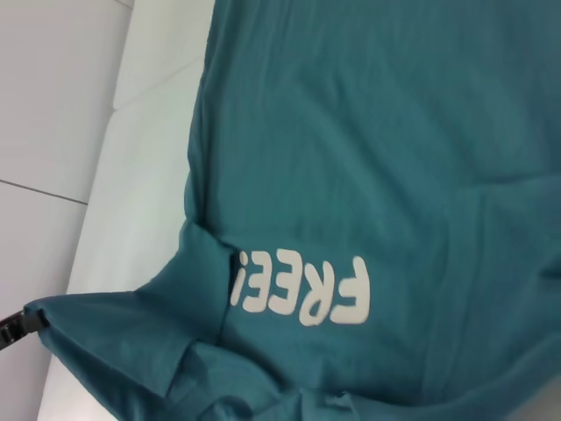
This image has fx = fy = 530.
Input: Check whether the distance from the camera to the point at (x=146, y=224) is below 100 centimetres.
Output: yes
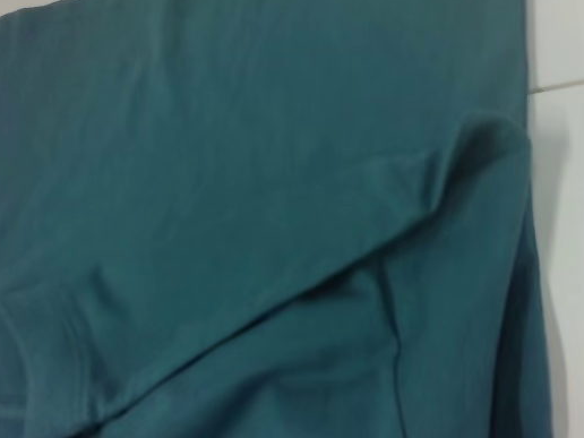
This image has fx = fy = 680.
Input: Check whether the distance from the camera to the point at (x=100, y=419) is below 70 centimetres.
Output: yes
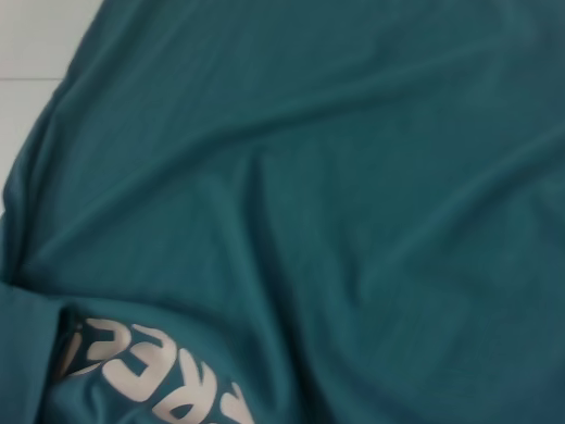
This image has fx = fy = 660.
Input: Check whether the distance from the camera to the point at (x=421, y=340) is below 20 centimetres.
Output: no
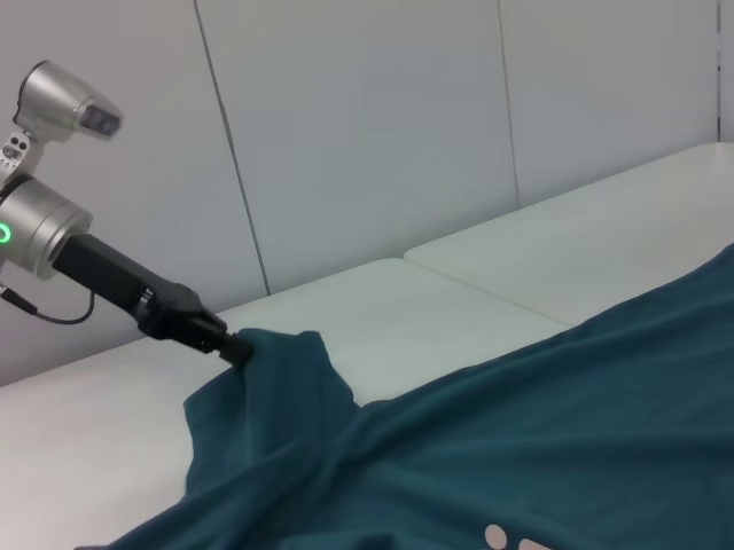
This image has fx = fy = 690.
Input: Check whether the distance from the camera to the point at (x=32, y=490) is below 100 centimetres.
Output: yes
